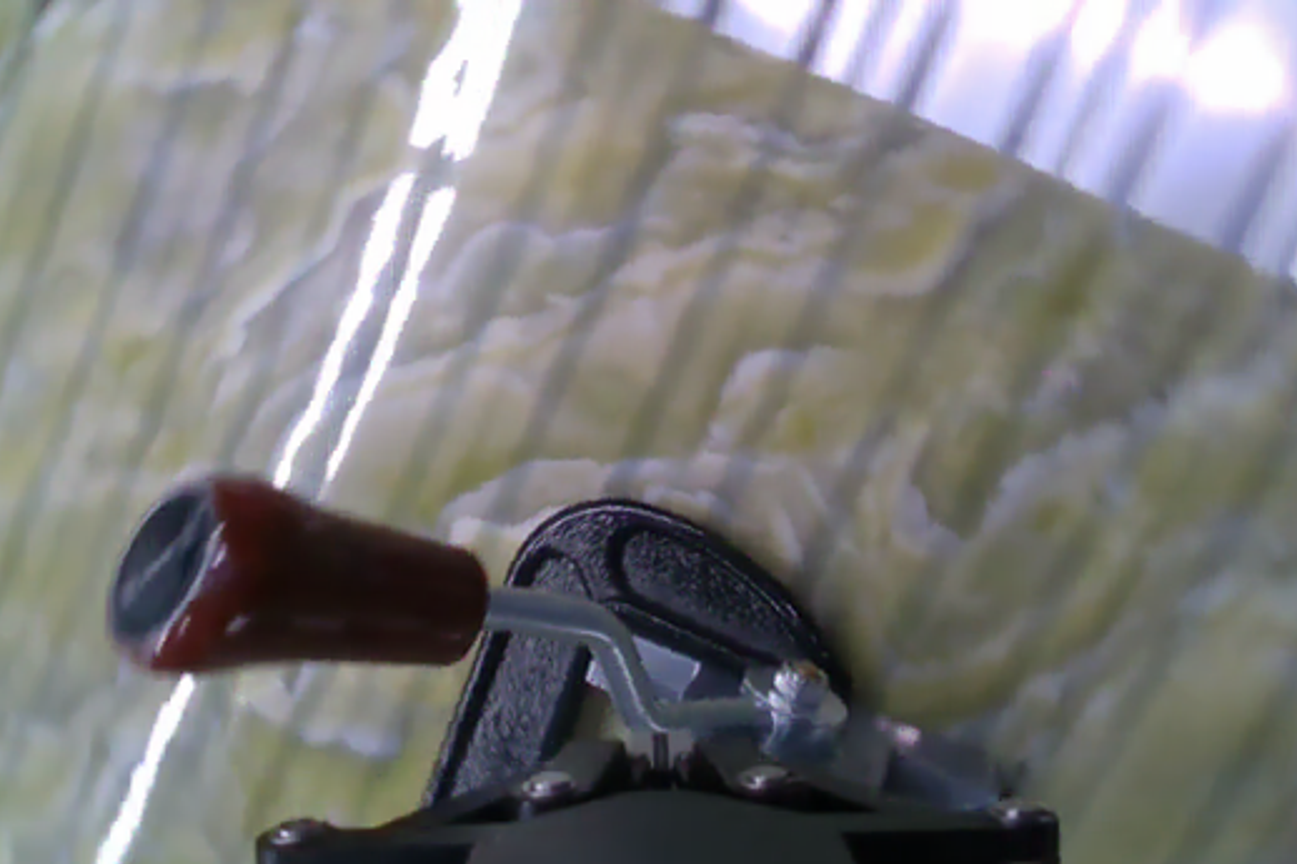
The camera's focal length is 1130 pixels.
- further back: the black C-shaped clamp or the red knob: black C-shaped clamp
- approx. length of the red knob (cm): 7.7
- the red knob width across (cm): 3.5
